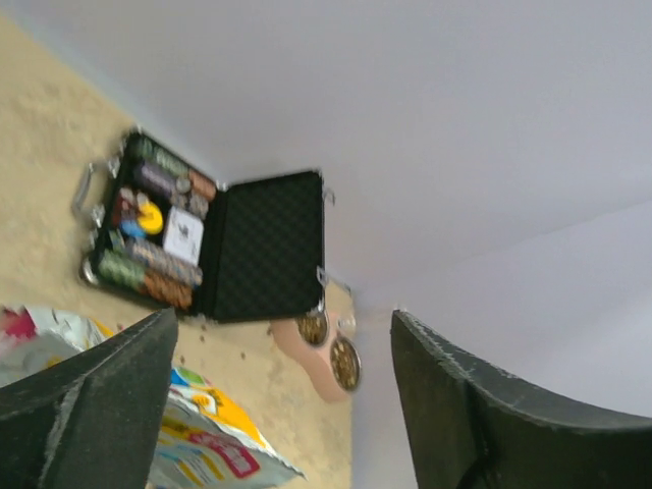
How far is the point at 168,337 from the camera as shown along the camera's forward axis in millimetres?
136

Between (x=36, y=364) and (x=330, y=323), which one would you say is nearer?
(x=36, y=364)

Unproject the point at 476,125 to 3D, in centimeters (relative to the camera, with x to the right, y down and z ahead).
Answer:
(27.8, -22.1, 82.7)

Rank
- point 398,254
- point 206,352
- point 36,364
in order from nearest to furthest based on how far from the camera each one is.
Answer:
1. point 36,364
2. point 206,352
3. point 398,254

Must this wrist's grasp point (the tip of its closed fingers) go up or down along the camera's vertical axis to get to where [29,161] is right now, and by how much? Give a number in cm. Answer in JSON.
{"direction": "up", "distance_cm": 14.4}

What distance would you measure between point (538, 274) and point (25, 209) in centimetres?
99.9

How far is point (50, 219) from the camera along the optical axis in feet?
1.975

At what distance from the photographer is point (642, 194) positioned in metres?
0.953

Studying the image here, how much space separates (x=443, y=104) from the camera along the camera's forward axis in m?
0.791

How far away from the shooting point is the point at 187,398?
45.1cm

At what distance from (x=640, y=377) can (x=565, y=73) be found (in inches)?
21.67

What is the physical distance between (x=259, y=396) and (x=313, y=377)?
0.177 metres

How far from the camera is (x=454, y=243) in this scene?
43.17 inches

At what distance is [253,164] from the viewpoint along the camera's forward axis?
0.908 m

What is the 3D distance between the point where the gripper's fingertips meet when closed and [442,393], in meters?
0.066

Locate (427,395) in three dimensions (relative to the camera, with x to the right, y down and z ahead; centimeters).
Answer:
(2.5, 3.7, 10.7)

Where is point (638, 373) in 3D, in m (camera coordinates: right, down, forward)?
(0.562, 0.233, 0.804)

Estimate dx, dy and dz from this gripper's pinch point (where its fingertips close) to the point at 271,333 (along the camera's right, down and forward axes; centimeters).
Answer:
(-10.2, 16.2, 77.1)

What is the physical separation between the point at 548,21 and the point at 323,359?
2.421ft

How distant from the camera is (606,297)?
90.3 centimetres

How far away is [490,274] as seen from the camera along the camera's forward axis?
1.079 m

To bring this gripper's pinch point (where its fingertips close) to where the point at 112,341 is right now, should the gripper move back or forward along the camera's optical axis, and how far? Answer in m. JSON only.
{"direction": "back", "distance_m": 0.041}

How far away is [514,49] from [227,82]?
0.478 m

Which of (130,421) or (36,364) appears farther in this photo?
(36,364)

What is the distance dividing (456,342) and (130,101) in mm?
862

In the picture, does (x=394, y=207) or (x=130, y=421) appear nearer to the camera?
(x=130, y=421)

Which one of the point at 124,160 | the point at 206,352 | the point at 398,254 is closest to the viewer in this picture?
the point at 124,160
